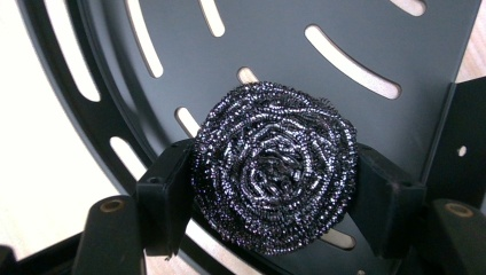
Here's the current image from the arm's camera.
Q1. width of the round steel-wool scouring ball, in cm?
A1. 4.9

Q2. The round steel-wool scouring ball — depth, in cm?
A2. 6.8

